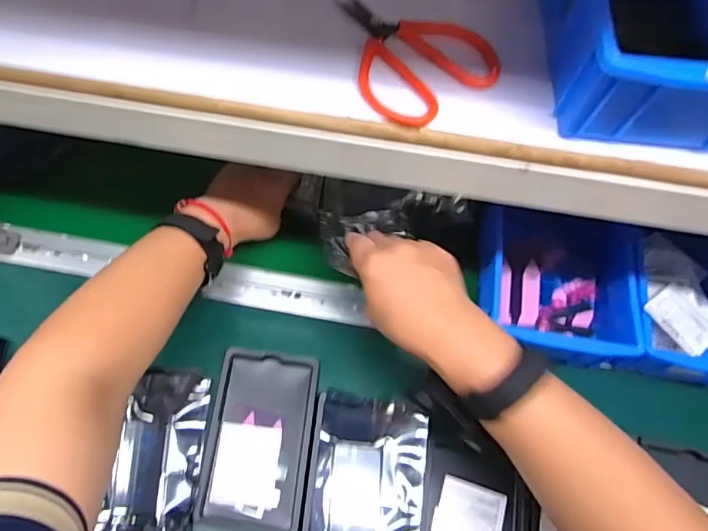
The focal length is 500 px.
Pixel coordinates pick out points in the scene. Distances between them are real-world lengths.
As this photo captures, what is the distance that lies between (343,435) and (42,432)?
0.266m

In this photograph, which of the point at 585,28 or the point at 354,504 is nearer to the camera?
the point at 585,28

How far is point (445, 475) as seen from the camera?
0.449 m

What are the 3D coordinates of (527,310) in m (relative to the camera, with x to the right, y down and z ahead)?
(0.169, 0.048, 0.522)

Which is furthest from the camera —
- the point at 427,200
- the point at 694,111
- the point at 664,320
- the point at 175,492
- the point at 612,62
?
the point at 427,200

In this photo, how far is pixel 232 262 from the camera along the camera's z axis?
531 mm

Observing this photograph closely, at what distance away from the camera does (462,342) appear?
0.369 m

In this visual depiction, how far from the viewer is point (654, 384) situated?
21.97 inches

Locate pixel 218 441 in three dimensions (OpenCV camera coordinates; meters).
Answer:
(-0.125, 0.162, 0.433)

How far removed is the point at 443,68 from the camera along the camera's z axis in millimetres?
371

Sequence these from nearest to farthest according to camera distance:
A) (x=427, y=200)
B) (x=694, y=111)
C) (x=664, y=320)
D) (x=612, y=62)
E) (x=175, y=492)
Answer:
1. (x=612, y=62)
2. (x=694, y=111)
3. (x=175, y=492)
4. (x=664, y=320)
5. (x=427, y=200)

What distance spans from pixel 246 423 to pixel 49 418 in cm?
21.6

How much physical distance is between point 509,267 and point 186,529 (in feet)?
1.310

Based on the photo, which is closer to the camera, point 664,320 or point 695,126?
point 695,126

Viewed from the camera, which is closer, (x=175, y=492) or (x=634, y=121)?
(x=634, y=121)

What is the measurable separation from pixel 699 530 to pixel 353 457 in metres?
0.241

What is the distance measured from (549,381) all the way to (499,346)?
3.9cm

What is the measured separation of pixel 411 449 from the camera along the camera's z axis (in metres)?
0.441

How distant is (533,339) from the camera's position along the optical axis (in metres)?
0.497

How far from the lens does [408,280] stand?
0.389 m

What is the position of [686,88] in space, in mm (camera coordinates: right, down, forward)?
(172, -92, 301)

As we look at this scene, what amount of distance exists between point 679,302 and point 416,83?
0.347 meters

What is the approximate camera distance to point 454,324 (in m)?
0.376
